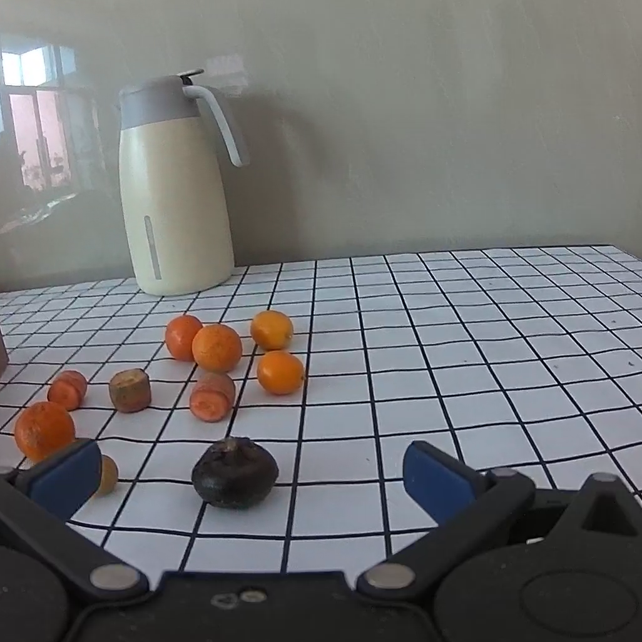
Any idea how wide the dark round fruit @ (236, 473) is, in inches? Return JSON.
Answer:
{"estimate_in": 1.6}
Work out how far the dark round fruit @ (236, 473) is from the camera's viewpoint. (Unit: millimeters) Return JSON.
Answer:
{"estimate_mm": 230}
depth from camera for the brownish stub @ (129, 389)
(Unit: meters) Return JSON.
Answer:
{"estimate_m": 0.332}
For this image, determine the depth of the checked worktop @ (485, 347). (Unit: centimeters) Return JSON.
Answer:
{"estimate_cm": 35.3}
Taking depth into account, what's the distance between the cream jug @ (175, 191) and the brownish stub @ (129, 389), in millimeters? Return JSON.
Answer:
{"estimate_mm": 291}
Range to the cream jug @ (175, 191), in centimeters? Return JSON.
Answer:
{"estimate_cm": 53.4}
